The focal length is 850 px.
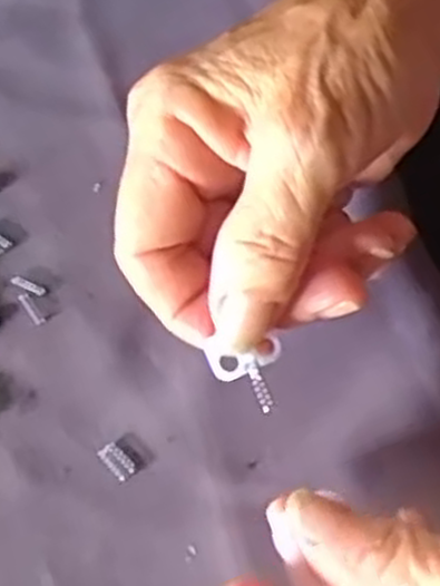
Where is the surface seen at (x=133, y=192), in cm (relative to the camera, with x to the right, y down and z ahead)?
(-2.2, -2.6, 21.9)

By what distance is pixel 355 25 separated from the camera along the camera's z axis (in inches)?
8.08

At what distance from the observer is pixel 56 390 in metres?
0.283

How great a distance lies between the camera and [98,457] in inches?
10.91

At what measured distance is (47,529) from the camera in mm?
275

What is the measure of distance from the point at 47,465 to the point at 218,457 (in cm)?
5.3

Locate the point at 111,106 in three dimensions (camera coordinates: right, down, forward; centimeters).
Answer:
(-3.9, -6.7, 30.0)

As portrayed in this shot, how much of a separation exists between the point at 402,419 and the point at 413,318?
0.103 ft

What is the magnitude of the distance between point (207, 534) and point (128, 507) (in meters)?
0.025

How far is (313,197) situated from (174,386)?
3.96 inches

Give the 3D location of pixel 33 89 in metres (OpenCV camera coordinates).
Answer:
(-0.067, -0.073, 0.303)

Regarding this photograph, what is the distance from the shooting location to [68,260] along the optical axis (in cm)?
29.1

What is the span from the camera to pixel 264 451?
273 millimetres

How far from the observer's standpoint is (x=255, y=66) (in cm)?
20.9

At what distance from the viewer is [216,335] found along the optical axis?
0.222 metres

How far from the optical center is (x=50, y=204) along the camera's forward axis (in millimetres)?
297
